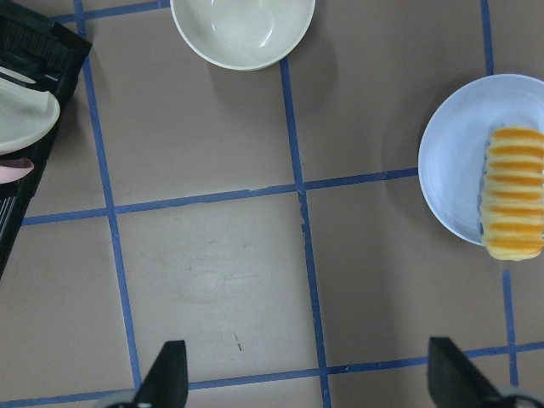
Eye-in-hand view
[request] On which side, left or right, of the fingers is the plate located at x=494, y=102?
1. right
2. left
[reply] 1.
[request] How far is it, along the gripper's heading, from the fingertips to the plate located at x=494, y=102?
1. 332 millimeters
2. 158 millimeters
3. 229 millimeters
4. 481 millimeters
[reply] 1.
